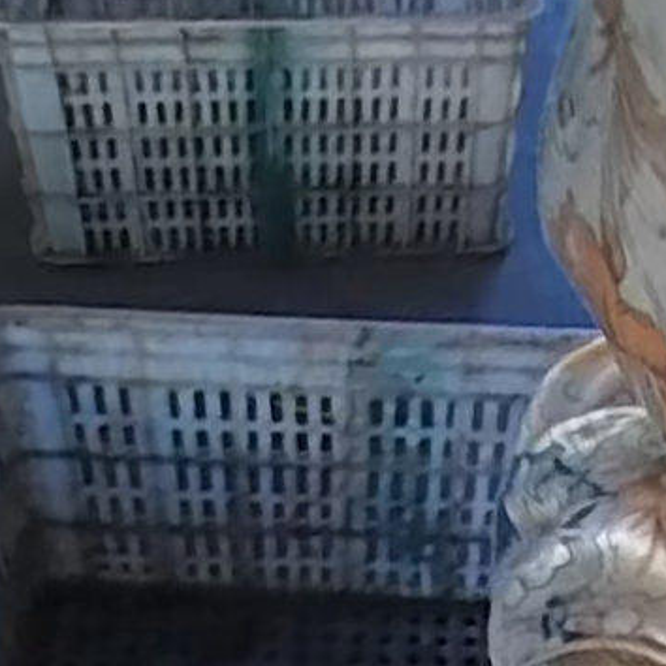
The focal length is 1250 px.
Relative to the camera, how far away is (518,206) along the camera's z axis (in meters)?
1.361

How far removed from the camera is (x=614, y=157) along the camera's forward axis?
0.250 meters

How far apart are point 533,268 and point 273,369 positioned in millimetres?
629

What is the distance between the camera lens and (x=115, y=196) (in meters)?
1.343

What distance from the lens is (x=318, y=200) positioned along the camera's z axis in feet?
4.412

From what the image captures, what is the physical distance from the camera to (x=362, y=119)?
4.228ft

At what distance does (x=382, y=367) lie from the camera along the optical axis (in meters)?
0.850

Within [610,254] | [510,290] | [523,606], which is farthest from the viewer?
[510,290]

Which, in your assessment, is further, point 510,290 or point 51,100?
point 510,290

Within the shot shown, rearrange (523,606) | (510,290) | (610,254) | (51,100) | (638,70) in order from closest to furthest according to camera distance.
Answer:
1. (638,70)
2. (610,254)
3. (523,606)
4. (51,100)
5. (510,290)

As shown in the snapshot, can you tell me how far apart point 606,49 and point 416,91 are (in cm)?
103.5

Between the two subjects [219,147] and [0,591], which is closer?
[0,591]

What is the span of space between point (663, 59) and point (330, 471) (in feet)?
2.319

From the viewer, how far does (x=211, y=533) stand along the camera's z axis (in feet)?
3.166

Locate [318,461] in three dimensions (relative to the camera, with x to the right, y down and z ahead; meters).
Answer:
(-0.010, 0.094, 0.912)

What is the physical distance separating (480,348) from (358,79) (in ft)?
1.656

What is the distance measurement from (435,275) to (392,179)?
12.8 centimetres

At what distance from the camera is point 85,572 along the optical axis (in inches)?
39.32

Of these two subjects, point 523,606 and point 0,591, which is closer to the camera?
point 523,606

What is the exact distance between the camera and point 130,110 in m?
1.292

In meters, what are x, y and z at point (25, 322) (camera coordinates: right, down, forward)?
(-0.205, -0.006, 0.849)

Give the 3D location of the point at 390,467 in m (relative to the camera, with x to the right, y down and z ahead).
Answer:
(0.042, 0.098, 0.908)

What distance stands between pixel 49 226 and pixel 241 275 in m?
0.209
